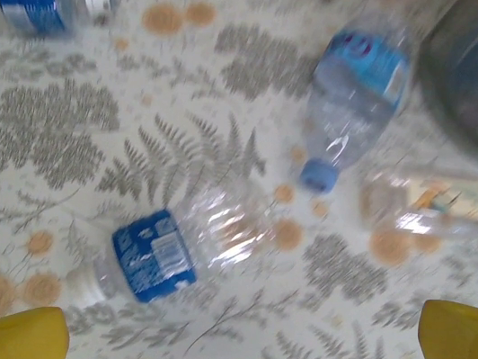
Hey, is the blue label @ (155, 264) within 8 centimetres of your fingertips right now? no
